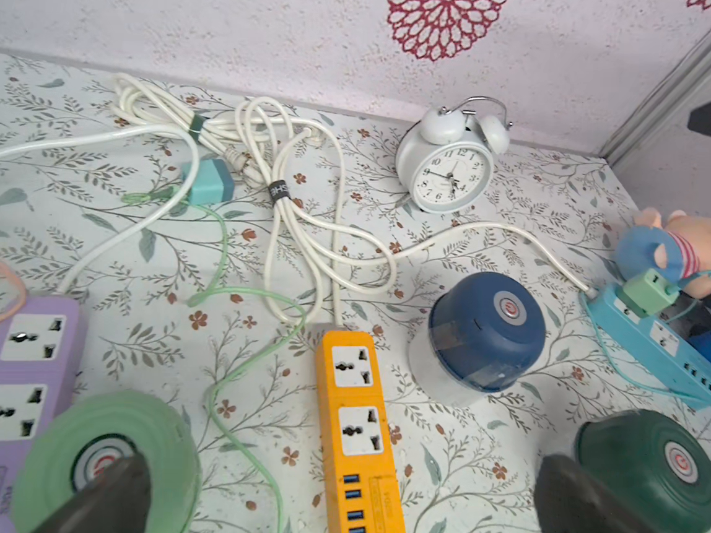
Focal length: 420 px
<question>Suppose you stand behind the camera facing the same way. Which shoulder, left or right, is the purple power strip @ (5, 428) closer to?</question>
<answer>left</answer>
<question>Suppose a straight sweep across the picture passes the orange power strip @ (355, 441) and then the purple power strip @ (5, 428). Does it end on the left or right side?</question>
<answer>left</answer>
